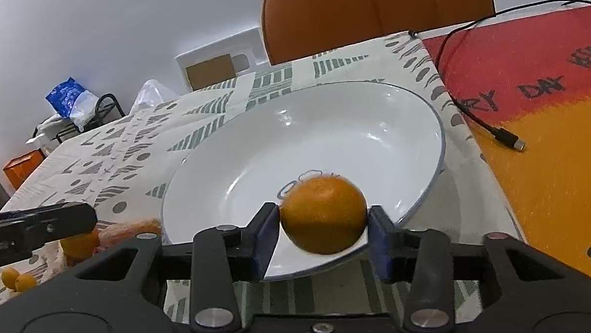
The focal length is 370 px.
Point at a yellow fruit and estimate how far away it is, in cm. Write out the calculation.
Position in the image: (325, 213)
Edges: (323, 176), (323, 253)
Size in pixels = 253 - 176 = 77 px
Physical size ~ 2.7 cm
Depth = focal length * physical size / size in pixels = 370 * 2.7 / 77 = 13.0 cm
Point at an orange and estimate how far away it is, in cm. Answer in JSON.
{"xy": [78, 246], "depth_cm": 26.2}
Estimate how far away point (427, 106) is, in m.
0.255
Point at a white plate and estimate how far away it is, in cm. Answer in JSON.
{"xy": [376, 135], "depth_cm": 28.8}
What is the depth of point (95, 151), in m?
0.489
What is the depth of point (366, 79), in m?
0.406
